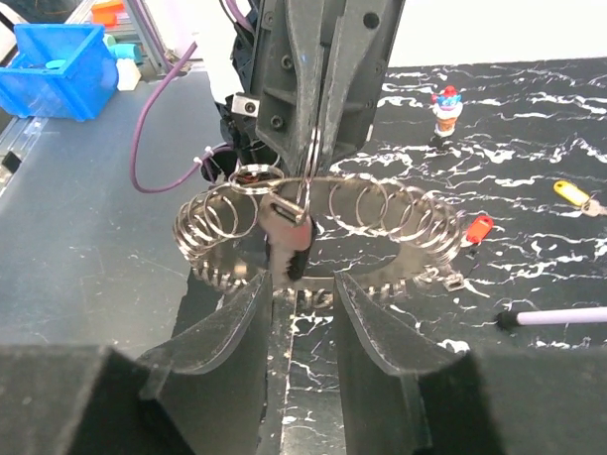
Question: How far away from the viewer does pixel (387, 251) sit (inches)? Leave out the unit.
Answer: 20.3

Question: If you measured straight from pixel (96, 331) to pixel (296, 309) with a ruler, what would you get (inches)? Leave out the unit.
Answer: 10.3

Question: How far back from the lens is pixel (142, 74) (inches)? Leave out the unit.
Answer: 32.4

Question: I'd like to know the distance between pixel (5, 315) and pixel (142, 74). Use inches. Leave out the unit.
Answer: 21.1

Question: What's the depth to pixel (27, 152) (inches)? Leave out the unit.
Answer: 28.6

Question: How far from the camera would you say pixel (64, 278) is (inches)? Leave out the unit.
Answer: 21.8

